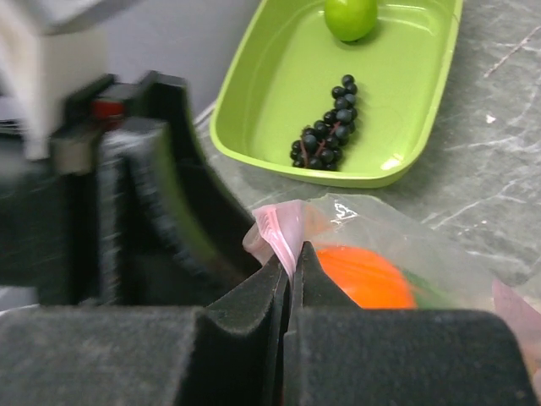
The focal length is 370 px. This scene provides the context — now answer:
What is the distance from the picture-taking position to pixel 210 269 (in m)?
0.12

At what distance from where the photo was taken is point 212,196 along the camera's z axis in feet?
0.57

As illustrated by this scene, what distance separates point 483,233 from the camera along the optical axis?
1.253 ft

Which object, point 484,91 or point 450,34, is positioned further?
point 484,91

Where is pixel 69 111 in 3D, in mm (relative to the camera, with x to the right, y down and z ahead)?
(-56, -26, 109)

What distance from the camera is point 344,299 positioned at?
8.5cm

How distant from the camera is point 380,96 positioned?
1.622ft

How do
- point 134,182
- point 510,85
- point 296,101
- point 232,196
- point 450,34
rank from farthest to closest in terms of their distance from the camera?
point 296,101
point 510,85
point 450,34
point 232,196
point 134,182

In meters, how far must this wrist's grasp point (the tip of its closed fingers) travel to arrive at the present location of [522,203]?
0.35

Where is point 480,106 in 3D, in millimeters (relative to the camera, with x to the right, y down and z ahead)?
(267, -123, 438)

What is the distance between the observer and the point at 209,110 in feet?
2.08

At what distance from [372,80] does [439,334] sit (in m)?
0.53

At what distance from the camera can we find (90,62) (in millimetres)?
117

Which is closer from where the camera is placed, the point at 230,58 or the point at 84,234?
the point at 84,234

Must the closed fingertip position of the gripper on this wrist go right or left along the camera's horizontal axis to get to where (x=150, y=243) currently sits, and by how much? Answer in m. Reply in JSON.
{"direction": "left", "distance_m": 0.047}

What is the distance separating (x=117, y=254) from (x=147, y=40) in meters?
0.50

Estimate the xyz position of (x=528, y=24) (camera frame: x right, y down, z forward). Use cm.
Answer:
(34.8, -24.2, 45.4)

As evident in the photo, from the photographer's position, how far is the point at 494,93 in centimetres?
43.7

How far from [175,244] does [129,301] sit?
27 mm

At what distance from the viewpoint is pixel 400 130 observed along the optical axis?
0.46 m

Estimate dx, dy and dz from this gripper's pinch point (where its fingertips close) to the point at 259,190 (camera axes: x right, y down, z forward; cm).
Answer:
(-2.5, -3.5, 36.6)

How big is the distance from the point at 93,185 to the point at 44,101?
0.084 feet

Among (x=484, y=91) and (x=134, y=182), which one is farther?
(x=484, y=91)

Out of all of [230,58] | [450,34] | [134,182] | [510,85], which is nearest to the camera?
[134,182]

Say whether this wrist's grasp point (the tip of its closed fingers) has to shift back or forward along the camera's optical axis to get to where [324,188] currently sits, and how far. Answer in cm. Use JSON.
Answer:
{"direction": "forward", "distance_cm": 32.8}

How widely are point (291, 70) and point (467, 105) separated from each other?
0.27 meters
